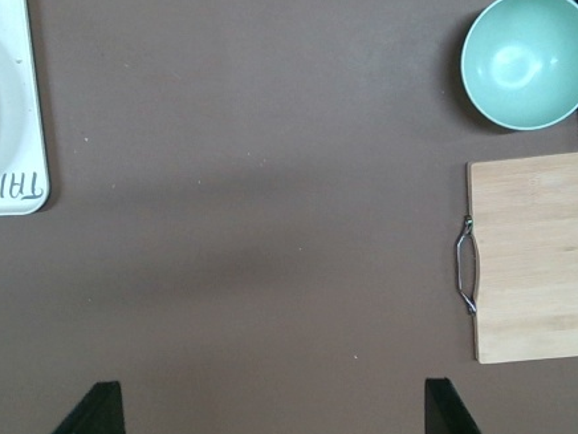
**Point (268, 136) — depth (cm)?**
56.5

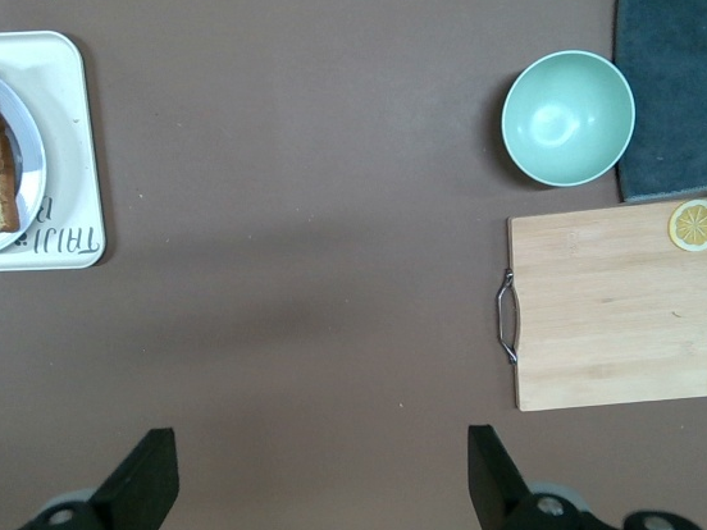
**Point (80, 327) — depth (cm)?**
60.8

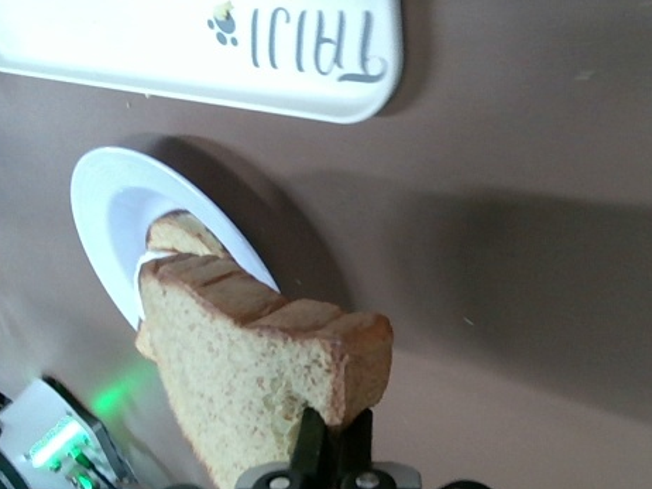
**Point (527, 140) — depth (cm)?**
21.3

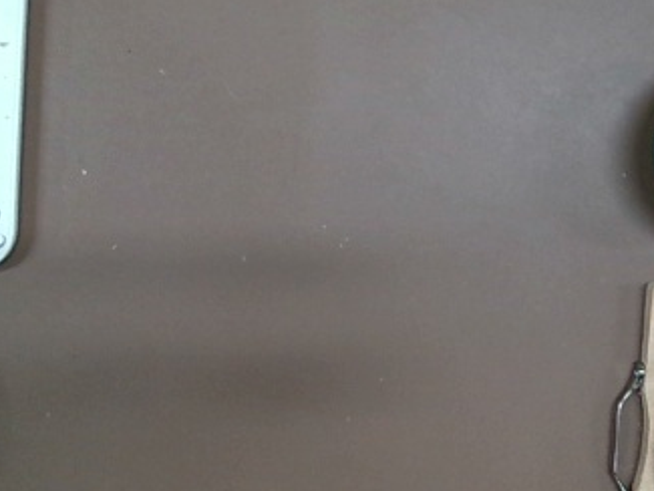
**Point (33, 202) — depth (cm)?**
60.3

